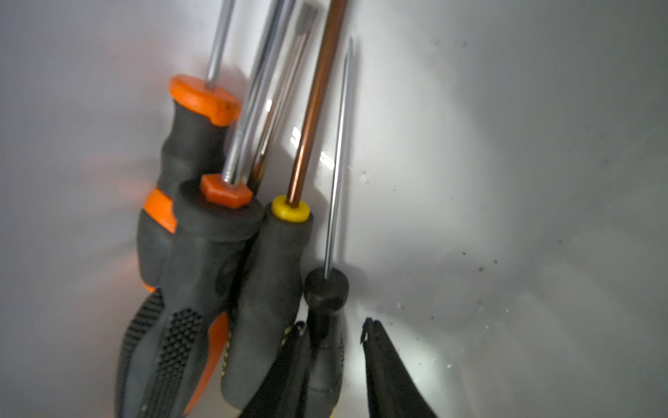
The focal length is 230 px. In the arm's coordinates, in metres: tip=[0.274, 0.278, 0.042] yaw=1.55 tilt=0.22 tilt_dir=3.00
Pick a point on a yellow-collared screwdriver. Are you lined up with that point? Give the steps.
Yellow-collared screwdriver: at (275, 271)
Going straight down, the gripper lands at: (336, 336)
Offset right in the image ≈ -0.023 m
Offset up in the image ≈ 0.031 m
Image right, in the arm's axes = (cos(yaw), sin(yaw)) = (cos(1.55), sin(1.55)) = (0.021, 1.000)
Image up, in the arm's axes = (-sin(yaw), cos(yaw)) = (-1.000, 0.021)
Move = offset right * image right + offset up * image up = -0.023 * (0.021, 1.000) + 0.031 * (-1.000, 0.021) = (-0.031, -0.022) m
Goal = tip + move = (0.274, 0.278) + (-0.031, -0.022) = (0.243, 0.256) m
Distance to move = sqrt((-0.031)^2 + (-0.022)^2) = 0.038 m
Lined up (within 0.02 m)? 0.038 >= 0.02, so no
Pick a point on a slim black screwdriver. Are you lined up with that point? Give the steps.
Slim black screwdriver: at (324, 290)
Going straight down, the gripper lands at: (336, 336)
Offset right in the image ≈ -0.005 m
Offset up in the image ≈ 0.019 m
Image right, in the arm's axes = (cos(yaw), sin(yaw)) = (cos(1.55), sin(1.55)) = (0.021, 1.000)
Image up, in the arm's axes = (-sin(yaw), cos(yaw)) = (-1.000, 0.021)
Move = offset right * image right + offset up * image up = -0.005 * (0.021, 1.000) + 0.019 * (-1.000, 0.021) = (-0.019, -0.005) m
Goal = tip + move = (0.274, 0.278) + (-0.019, -0.005) = (0.255, 0.273) m
Distance to move = sqrt((-0.019)^2 + (-0.005)^2) = 0.01965 m
Lined up (within 0.02 m)? 0.01965 < 0.02, so yes
